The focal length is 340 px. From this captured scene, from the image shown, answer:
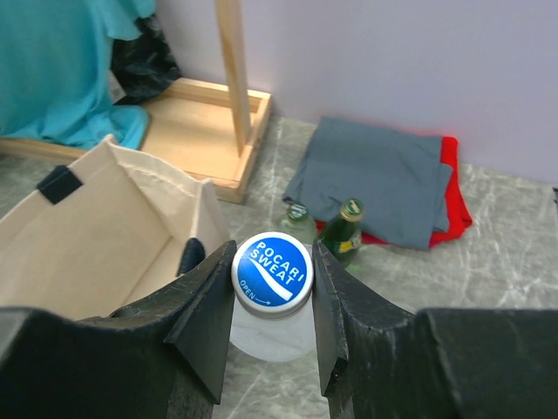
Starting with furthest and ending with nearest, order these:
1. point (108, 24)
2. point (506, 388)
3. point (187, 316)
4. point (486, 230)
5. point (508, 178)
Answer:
point (508, 178) → point (486, 230) → point (108, 24) → point (187, 316) → point (506, 388)

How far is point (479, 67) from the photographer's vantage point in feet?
1.741

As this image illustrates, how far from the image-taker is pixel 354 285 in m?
0.094

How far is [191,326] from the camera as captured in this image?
0.079 m

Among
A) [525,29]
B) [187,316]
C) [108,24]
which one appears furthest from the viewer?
[108,24]

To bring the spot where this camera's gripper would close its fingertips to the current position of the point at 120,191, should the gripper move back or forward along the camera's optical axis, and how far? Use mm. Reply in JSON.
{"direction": "forward", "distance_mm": 291}

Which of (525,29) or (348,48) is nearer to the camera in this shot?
(525,29)

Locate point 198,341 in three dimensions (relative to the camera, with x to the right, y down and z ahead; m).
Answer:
(-0.022, 0.033, 0.084)

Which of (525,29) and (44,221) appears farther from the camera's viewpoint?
(525,29)

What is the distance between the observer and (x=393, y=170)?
62.4 centimetres

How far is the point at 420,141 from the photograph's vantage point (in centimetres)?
65.4

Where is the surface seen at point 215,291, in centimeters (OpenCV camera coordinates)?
(-2.1, 2.5, 10.3)

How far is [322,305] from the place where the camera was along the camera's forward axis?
0.321ft

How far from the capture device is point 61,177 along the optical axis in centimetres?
36.4

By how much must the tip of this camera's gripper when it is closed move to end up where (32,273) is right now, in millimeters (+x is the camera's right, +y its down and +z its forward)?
(-277, 55, 228)

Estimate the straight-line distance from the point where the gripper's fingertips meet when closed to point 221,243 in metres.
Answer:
0.349

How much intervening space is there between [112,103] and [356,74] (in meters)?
0.488

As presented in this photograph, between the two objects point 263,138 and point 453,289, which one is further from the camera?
point 263,138

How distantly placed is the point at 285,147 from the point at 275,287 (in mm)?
604

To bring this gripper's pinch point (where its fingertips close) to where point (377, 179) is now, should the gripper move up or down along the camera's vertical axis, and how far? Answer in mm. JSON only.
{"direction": "up", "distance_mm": 69}

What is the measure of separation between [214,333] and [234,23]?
440mm

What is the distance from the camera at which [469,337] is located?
3.2cm

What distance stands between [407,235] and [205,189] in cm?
36.3

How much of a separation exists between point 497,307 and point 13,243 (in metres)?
0.682

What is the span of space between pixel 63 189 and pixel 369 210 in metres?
0.439

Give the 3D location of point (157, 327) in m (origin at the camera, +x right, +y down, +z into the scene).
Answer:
(-0.023, 0.021, 0.061)

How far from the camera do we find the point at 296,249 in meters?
0.126
